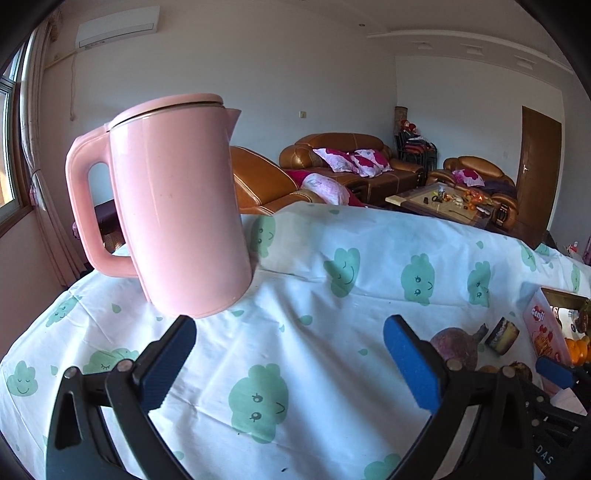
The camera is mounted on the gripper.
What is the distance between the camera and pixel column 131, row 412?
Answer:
0.039 m
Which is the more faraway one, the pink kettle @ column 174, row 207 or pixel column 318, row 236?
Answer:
pixel column 318, row 236
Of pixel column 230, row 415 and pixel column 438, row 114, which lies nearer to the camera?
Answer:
pixel column 230, row 415
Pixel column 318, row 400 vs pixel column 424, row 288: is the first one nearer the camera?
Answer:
yes
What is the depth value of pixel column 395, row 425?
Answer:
0.113 m
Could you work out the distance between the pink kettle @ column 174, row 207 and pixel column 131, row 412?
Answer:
0.166 m
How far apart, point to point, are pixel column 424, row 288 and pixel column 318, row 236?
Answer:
0.146 m
